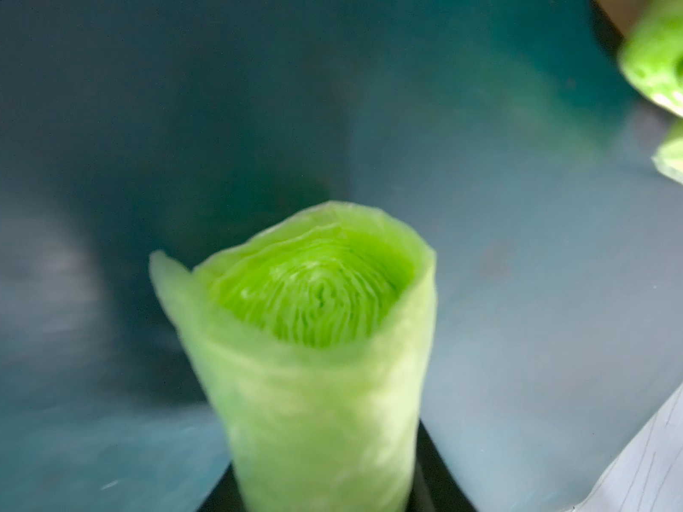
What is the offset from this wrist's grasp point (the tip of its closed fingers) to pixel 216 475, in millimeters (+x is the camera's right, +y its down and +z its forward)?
(-45, 27, 9)

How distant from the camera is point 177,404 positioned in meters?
0.086

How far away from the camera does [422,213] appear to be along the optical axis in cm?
9.3

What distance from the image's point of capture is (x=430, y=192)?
91 mm

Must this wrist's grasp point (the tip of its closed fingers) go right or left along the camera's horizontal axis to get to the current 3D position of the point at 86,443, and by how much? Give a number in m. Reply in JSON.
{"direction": "left", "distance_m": 0.068}

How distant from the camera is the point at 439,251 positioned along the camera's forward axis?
10.4 centimetres

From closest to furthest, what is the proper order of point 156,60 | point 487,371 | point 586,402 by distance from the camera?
1. point 156,60
2. point 487,371
3. point 586,402

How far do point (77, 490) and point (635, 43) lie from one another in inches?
7.78

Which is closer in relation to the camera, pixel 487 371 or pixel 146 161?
pixel 146 161

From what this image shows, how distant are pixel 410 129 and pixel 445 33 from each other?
0.022m

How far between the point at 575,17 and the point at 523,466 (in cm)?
35.7

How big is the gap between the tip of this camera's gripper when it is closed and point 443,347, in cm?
6.1

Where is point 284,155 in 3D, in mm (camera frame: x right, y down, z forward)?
(-13, -22, 68)

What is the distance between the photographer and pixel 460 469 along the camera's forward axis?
0.708 ft

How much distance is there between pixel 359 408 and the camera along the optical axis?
5.7 cm

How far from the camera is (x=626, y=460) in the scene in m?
0.506

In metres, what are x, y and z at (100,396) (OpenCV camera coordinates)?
(-0.062, 0.034, 0.075)

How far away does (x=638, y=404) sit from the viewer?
420 mm

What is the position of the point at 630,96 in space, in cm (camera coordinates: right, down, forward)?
(11.4, -5.9, 11.2)

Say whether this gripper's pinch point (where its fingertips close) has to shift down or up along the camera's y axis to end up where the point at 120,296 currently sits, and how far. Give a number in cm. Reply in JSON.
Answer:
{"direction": "up", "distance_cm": 3.9}

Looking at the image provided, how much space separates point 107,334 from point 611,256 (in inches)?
9.26

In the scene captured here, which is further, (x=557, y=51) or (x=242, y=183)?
(x=557, y=51)

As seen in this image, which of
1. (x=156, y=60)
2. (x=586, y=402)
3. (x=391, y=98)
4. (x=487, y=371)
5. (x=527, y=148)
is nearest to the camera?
(x=156, y=60)

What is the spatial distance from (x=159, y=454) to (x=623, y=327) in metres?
0.321

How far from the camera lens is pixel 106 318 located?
0.219 feet

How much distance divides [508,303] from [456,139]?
9.0 cm
